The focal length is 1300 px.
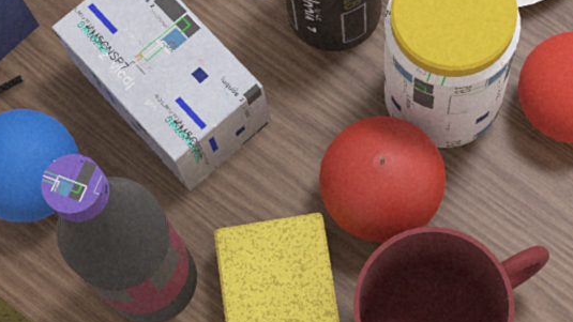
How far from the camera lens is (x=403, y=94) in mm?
798

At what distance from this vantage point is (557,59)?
81.2 cm

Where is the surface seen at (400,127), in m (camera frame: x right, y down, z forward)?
(0.071, -0.021, 0.806)

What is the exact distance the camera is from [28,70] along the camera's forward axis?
905 mm

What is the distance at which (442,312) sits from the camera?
83.2 centimetres

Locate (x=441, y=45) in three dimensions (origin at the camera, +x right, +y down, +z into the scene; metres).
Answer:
(0.088, -0.066, 0.735)

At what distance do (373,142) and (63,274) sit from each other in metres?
0.23

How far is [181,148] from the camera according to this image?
2.646ft

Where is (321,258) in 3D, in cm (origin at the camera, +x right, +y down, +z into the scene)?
(2.2, 6.1, 81.2)

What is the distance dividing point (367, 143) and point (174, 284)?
145 millimetres

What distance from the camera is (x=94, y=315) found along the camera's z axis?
2.795 feet

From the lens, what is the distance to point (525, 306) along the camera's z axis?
2.735 feet

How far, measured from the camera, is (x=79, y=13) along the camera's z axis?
0.84 m

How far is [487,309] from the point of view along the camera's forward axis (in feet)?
2.73
